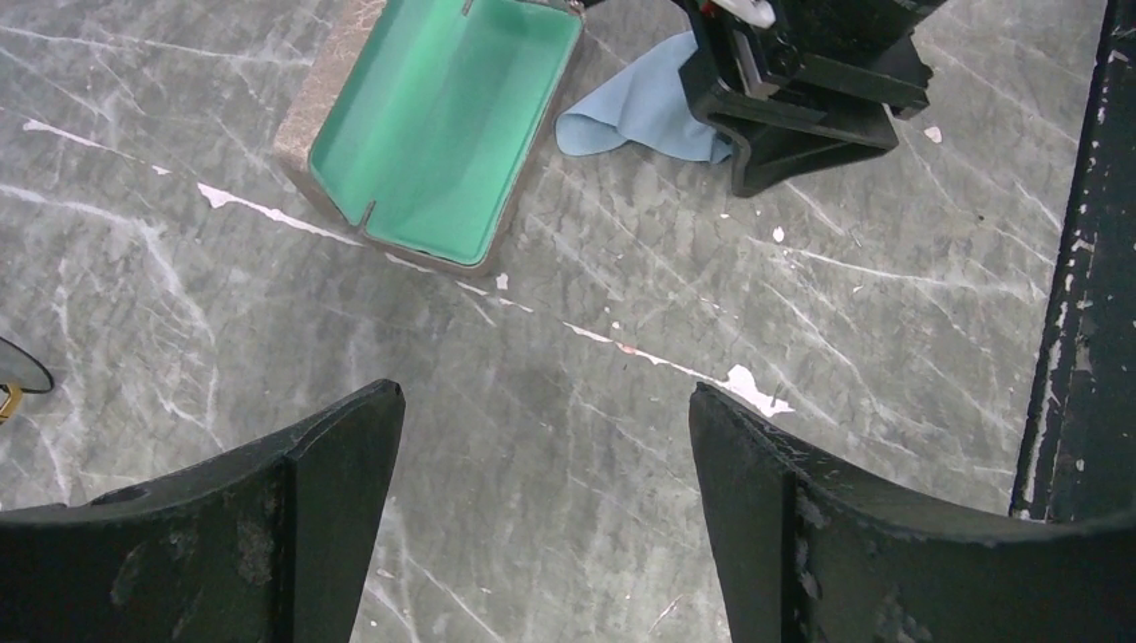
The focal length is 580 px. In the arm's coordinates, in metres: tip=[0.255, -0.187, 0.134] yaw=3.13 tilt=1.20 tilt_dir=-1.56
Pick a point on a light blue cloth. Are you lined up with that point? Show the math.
Light blue cloth: pixel (632, 110)
Spot straight below the gripper: (565, 445)
Offset right in the picture ≈ 0.035 m
Offset up in the picture ≈ 0.179 m
Picture right, in the arm's axes = (cos(yaw), sin(yaw)) = (cos(3.13), sin(3.13)) = (-1.000, 0.012)
Picture up, in the arm's axes = (-sin(yaw), cos(yaw)) = (-0.012, -1.000)
Move = offset right * picture right + offset up * picture up = 0.035 * (-1.000, 0.012) + 0.179 * (-0.012, -1.000) = (-0.037, -0.179) m
New position = tip + move = (0.255, -0.187) + (-0.037, -0.179) = (0.218, -0.366) m
Length of the move = sqrt((-0.037)^2 + (-0.179)^2) = 0.183 m
Lined up (within 0.02 m)? 0.183 >= 0.02, so no
